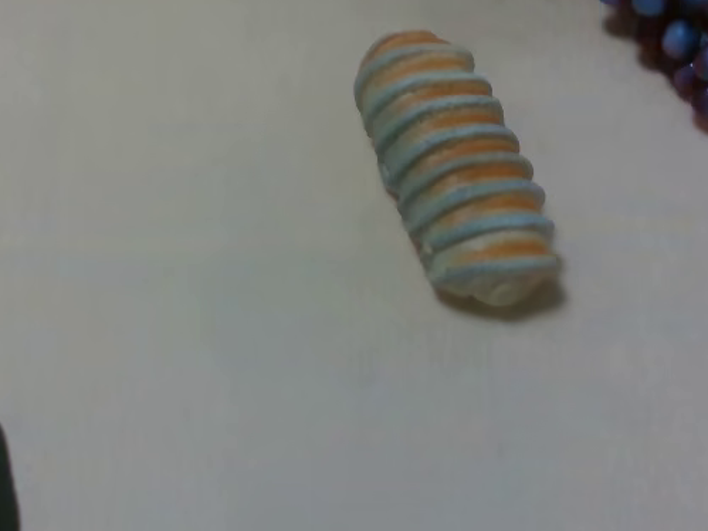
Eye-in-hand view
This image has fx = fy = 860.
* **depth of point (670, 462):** 37.5 cm
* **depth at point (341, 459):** 36.8 cm
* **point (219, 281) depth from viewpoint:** 41.6 cm
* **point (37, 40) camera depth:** 49.4 cm
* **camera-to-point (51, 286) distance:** 41.0 cm
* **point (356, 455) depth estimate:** 37.0 cm
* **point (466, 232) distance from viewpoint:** 38.9 cm
